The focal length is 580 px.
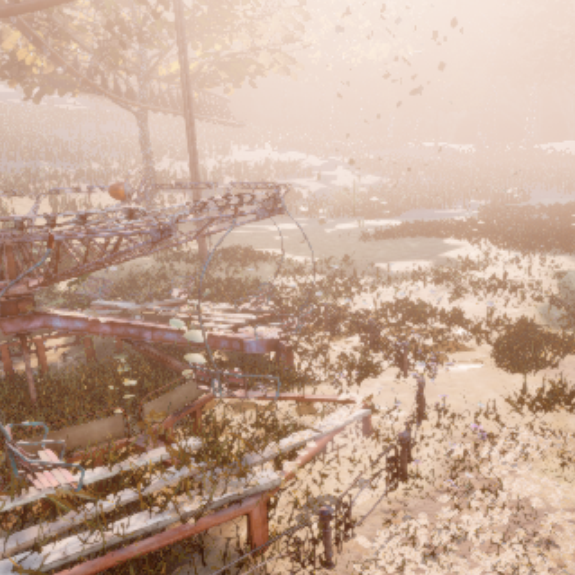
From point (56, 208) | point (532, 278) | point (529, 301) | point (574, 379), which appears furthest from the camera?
point (56, 208)

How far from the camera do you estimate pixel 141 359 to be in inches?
527

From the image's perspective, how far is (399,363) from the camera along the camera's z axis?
474 inches

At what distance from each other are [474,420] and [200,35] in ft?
88.2

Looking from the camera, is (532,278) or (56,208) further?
(56,208)

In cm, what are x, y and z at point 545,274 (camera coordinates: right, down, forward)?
(814, -39, 1735)

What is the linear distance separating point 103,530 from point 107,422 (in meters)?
2.51

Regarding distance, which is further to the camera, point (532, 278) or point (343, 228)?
point (343, 228)

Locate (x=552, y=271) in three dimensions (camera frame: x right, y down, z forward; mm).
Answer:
(8570, -512, 17760)

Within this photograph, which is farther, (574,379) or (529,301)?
(529,301)

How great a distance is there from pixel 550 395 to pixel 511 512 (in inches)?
128

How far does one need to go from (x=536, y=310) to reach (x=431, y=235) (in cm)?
1129

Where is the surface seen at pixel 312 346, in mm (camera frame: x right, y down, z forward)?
(668, 1434, 13808)

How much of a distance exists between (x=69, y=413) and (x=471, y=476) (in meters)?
7.17

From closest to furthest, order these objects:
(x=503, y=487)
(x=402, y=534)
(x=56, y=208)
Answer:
1. (x=402, y=534)
2. (x=503, y=487)
3. (x=56, y=208)

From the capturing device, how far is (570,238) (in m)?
21.4

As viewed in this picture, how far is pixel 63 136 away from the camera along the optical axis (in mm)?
60972

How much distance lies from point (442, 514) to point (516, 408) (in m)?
3.36

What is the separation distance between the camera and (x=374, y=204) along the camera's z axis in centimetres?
3748

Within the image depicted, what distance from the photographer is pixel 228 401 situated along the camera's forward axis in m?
11.3

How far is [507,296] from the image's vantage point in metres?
16.5

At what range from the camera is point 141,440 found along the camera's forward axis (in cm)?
849

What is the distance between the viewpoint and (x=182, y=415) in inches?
366
